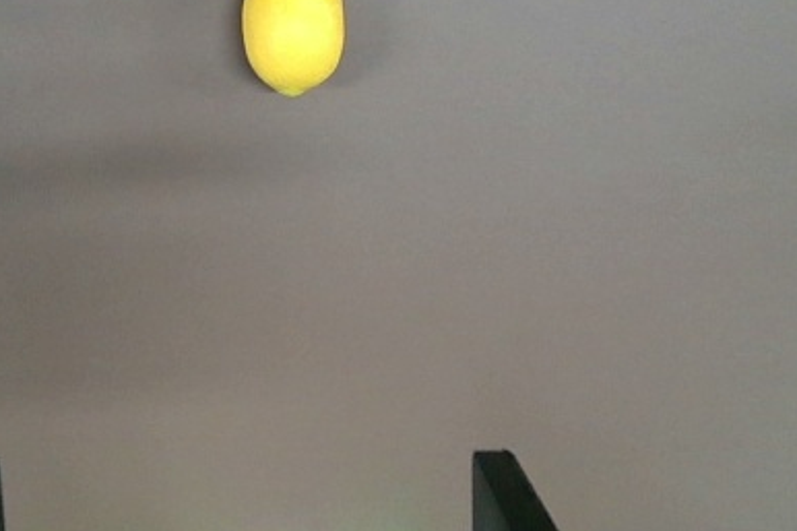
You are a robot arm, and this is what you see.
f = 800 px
Q1. Break down the path from the hand to the lemon at pixel (294, 29) into its three gripper-frame parts. (Unit: centimeters) Answer in JSON. Count left and down and forward as positive.
A1. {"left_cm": -1.5, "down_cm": -10.8, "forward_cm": 33.0}

